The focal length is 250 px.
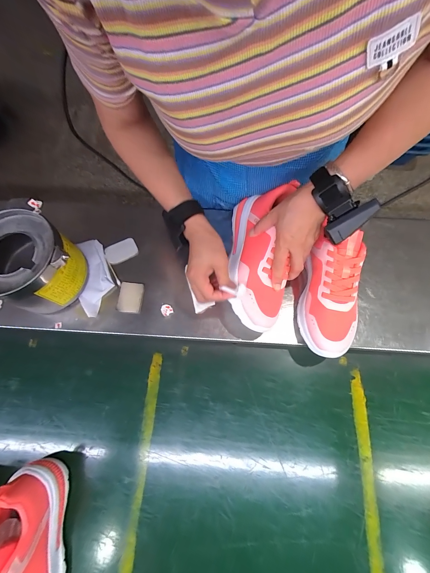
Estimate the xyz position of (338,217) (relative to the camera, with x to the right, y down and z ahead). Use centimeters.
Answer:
(16.7, -9.3, 33.8)

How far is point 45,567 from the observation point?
1.062 ft

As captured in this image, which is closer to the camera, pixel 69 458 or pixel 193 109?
pixel 193 109

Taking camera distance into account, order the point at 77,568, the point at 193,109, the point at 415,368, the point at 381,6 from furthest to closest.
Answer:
the point at 415,368
the point at 77,568
the point at 193,109
the point at 381,6

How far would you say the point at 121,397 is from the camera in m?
0.429

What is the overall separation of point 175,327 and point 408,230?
503 millimetres

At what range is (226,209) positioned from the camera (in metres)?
0.532

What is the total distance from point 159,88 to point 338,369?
0.465 metres

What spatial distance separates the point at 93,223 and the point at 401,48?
1.423 metres

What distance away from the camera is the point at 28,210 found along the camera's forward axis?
0.380 m

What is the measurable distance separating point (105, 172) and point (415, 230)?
5.158ft

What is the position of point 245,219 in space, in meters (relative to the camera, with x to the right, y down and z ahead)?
(0.053, -0.115, 0.432)

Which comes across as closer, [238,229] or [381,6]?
[381,6]

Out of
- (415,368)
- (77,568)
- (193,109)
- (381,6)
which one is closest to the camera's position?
(381,6)

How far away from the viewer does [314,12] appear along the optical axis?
0.530ft

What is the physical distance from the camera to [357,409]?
414mm

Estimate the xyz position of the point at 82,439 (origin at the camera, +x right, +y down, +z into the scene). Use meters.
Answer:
(-0.215, 0.247, 0.404)

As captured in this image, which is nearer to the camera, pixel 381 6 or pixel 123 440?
pixel 381 6

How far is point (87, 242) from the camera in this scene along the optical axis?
0.479m

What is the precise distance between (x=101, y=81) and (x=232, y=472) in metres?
0.542

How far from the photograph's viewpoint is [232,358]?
17.31 inches

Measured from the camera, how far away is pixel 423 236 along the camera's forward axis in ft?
1.644

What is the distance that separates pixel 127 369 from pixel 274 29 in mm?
466
